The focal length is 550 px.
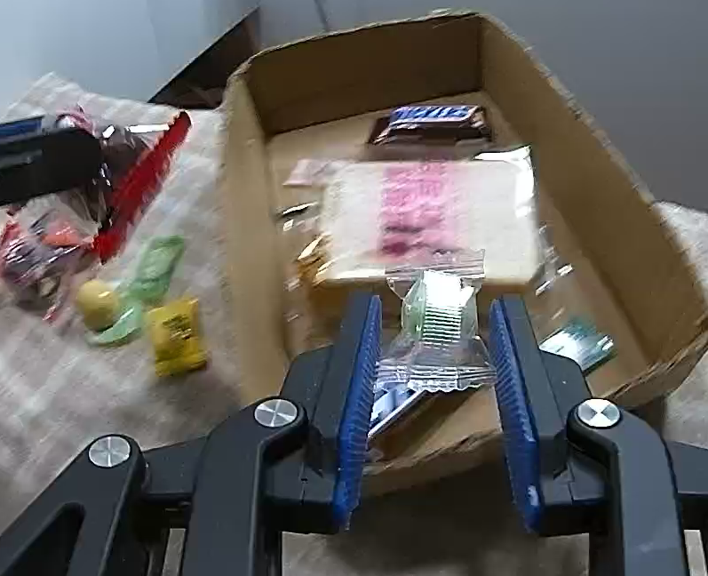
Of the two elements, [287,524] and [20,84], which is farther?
[20,84]

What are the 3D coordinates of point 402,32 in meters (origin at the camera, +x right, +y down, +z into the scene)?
(0.028, -0.159, 0.315)

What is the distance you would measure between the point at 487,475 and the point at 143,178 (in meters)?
0.170

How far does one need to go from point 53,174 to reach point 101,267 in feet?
0.612

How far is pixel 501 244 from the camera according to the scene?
231mm

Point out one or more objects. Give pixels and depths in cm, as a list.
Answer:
- pink-printed bread packet (425, 214): 24.2 cm
- green-white sweet (440, 320): 12.8 cm

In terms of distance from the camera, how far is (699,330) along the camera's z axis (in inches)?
6.72

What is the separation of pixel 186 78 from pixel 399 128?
0.671 metres

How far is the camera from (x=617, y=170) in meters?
0.215

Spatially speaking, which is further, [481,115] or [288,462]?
[481,115]

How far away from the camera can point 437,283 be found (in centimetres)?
13.3

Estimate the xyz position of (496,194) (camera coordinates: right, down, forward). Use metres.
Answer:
(0.066, -0.043, 0.245)

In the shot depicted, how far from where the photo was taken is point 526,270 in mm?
222

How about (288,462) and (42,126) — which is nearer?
(288,462)

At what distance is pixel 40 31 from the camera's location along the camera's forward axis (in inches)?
18.58

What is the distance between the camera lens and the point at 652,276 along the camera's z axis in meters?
0.206

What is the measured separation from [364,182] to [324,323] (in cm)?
6.8

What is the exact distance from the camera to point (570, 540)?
18.9cm
